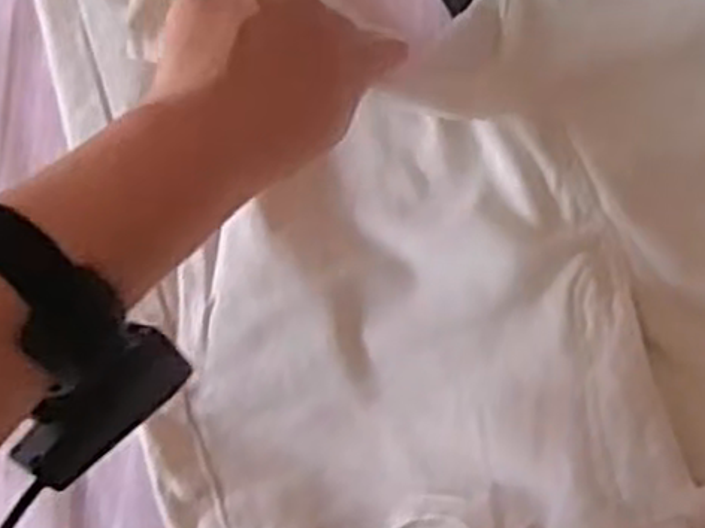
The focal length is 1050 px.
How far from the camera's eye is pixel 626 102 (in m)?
0.524

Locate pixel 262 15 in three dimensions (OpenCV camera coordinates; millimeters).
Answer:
(-36, -107, 460)

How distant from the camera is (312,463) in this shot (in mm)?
536

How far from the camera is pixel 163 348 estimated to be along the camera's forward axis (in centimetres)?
43.6

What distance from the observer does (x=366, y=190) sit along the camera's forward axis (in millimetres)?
564

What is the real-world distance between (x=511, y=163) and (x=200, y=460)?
0.217 meters

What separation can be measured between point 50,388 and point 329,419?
0.179 meters

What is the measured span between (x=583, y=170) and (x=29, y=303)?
276mm

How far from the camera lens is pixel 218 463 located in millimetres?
542

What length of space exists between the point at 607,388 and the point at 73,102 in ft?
1.072

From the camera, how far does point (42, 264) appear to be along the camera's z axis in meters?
0.381

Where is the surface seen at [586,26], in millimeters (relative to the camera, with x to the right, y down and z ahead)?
(122, -124, 531)

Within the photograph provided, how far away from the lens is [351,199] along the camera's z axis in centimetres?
56.4

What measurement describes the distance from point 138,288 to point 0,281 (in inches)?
2.08

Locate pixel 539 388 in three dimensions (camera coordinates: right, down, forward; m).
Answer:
(0.093, 0.061, 0.504)

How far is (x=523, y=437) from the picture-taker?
484 millimetres

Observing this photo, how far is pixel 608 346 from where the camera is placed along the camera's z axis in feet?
1.597
